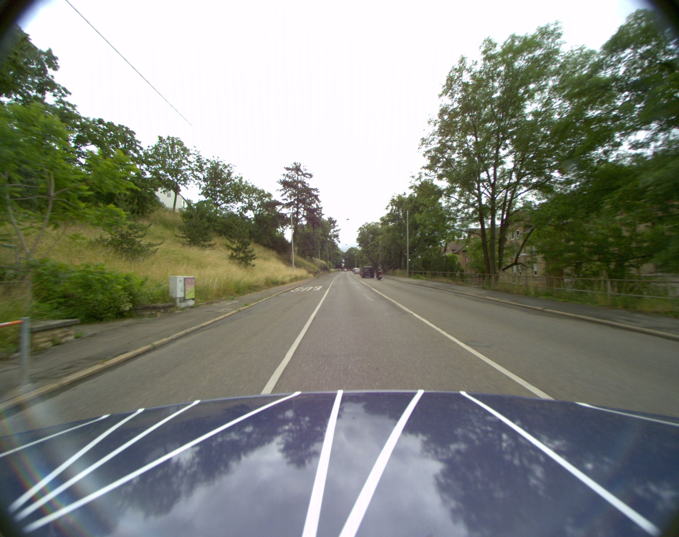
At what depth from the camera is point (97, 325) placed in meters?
7.69

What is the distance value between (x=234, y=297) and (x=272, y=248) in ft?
107

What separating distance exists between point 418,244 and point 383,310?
27.3 metres

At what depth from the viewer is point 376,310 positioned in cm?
862

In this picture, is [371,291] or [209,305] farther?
[371,291]

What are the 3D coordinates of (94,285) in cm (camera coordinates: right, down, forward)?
(-718, 42, 696)

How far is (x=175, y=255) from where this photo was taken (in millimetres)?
18795

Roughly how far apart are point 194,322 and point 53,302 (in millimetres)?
5241

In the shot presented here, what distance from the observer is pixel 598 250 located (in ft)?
36.7

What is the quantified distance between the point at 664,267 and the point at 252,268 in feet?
80.3

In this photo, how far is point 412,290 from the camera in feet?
51.5

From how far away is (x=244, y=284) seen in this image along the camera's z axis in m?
15.5

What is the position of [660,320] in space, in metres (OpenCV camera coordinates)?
(8.22, 1.26, 6.13)

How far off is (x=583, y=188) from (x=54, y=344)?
18048mm

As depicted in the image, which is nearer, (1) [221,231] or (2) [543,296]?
(2) [543,296]

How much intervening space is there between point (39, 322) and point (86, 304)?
3.55 ft

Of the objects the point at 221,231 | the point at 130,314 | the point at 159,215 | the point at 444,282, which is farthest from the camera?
the point at 221,231

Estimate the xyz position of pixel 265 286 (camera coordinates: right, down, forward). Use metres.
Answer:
(-6.12, 1.25, 19.29)

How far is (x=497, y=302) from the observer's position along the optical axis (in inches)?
401

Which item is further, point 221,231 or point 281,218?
point 281,218

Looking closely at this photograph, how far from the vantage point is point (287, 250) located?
48.7m

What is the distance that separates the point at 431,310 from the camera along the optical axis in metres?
8.47

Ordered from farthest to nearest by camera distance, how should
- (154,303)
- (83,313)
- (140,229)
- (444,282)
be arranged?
1. (444,282)
2. (140,229)
3. (154,303)
4. (83,313)
